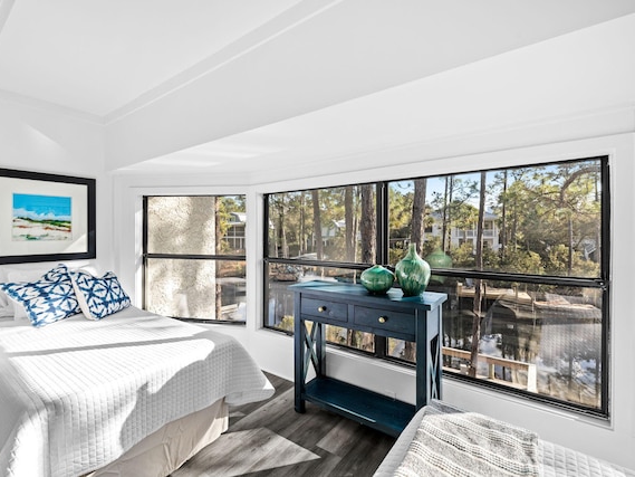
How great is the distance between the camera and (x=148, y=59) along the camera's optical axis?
2.11 metres

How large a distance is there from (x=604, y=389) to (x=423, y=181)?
5.07 feet

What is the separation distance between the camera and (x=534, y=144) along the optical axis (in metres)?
1.87

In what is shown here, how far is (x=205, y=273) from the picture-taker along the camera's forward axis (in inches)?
137

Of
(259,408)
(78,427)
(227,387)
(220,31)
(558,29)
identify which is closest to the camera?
(558,29)

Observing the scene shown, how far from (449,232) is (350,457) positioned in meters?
1.55

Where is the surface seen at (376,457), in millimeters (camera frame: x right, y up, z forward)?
(356, -1321, 2007)

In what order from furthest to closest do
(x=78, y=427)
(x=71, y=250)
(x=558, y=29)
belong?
(x=71, y=250)
(x=78, y=427)
(x=558, y=29)

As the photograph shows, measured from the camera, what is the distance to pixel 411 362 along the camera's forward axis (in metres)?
2.41

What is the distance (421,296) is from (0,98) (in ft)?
11.6

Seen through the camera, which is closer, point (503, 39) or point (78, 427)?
point (503, 39)

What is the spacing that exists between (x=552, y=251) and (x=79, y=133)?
3934 millimetres

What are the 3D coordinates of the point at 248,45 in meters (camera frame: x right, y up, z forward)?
(-0.39, 1.08, 1.84)

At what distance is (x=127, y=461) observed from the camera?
1663 millimetres

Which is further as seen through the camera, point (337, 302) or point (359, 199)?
point (359, 199)

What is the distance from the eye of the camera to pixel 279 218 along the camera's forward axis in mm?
3244

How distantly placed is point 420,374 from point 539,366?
2.37 ft

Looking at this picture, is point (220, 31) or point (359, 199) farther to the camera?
point (359, 199)

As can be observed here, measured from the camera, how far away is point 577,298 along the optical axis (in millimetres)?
1844

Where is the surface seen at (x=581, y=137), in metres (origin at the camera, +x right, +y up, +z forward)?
(1.37, 0.52, 1.74)

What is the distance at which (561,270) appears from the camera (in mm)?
1887

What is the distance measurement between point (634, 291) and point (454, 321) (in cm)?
92

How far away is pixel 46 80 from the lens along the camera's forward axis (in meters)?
2.44
